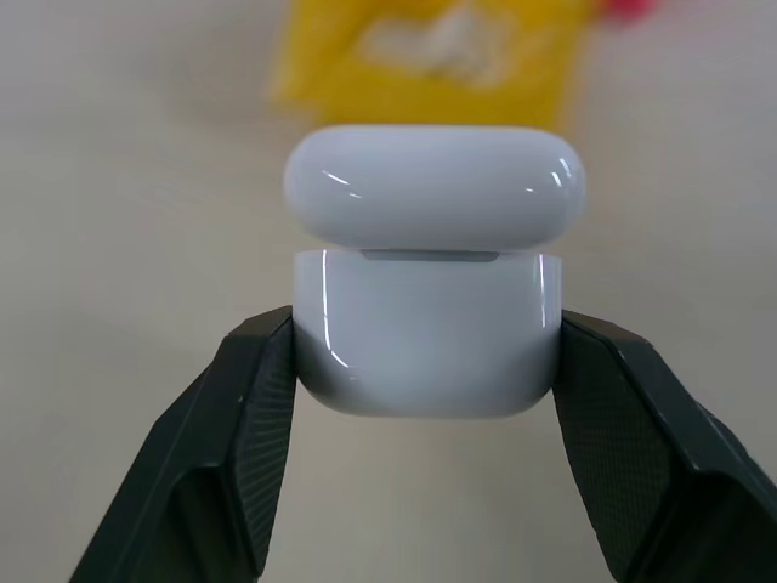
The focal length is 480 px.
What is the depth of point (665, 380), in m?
0.067
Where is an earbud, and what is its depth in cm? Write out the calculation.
Location: (430, 318)
Opposite edges: (434, 126), (434, 415)
Size in pixels = 415 − 126 = 289 px
Real size ≈ 4.9 cm
Distance from the camera = focal length × real size ÷ size in pixels = 480 × 4.9 ÷ 289 = 8.1 cm
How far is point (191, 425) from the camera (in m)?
0.063
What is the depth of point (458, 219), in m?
0.078
